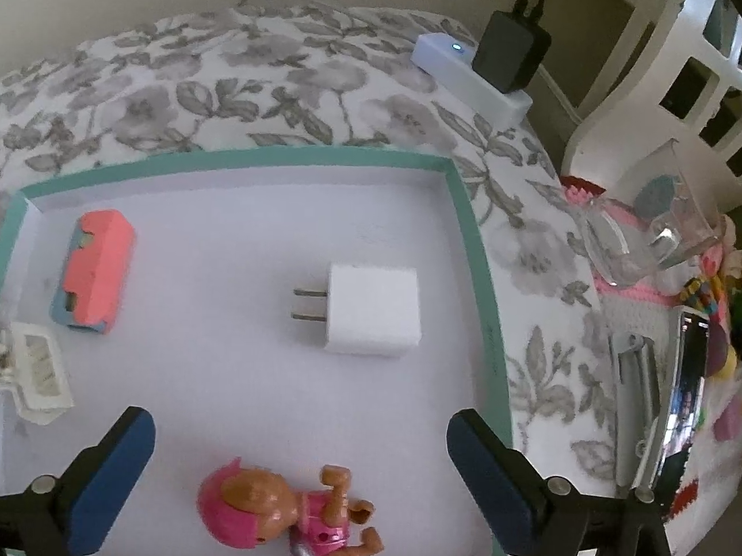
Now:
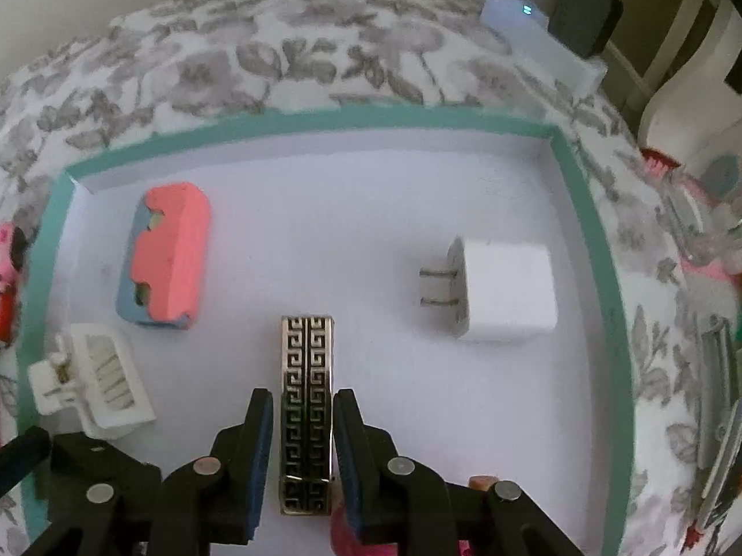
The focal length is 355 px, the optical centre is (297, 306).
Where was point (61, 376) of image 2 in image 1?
[1, 363]
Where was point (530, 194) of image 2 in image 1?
[420, 222]
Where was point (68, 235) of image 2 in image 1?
[19, 248]
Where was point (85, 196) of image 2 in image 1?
[36, 215]
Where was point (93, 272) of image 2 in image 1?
[37, 282]
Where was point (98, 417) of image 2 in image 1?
[28, 400]
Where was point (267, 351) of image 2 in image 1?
[168, 353]
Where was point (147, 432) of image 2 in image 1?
[67, 416]
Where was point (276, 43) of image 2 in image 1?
[211, 83]
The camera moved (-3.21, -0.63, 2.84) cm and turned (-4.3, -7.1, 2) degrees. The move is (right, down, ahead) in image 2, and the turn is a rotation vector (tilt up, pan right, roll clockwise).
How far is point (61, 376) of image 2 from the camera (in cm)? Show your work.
In image 1: (1, 363)
Lens distortion: too large to triangulate
Depth by eye ≈ 12.1 cm
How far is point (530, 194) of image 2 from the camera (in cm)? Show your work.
In image 1: (420, 222)
Lens distortion: too large to triangulate
Depth by eye ≈ 15.8 cm
